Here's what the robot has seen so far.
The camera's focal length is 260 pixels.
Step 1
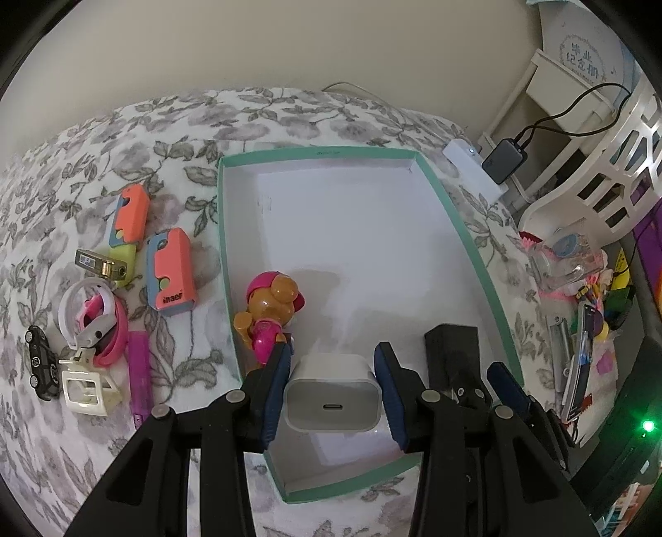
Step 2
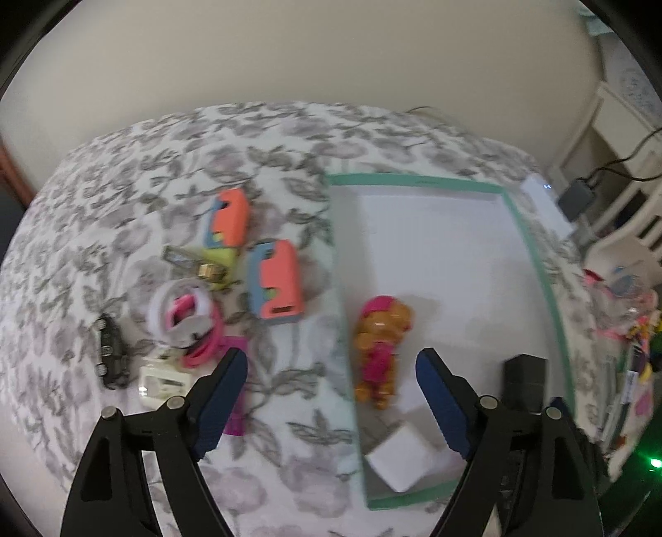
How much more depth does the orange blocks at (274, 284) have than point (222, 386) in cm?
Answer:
11.7
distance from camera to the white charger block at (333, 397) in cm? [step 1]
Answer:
9.8
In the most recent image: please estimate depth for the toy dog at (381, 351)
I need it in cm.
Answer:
15.9
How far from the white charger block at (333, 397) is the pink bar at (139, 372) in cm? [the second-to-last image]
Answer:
15.8
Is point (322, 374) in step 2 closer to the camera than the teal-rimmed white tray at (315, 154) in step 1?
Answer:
Yep.
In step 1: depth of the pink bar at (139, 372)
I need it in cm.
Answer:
14.7
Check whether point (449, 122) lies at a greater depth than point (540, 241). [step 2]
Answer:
Yep.
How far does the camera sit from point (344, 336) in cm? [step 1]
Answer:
19.7
